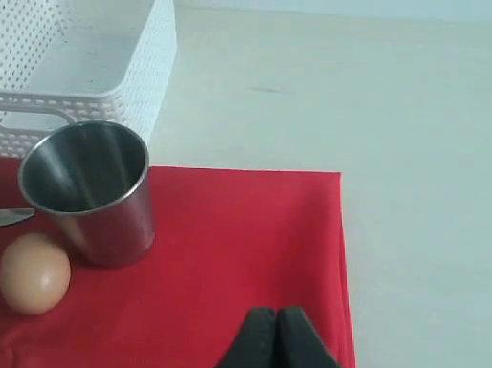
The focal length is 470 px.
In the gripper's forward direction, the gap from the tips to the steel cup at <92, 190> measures 23.4 cm.
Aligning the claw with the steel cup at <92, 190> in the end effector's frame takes 13.0 cm to the left and 3.7 cm down.
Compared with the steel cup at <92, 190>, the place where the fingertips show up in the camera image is lower.
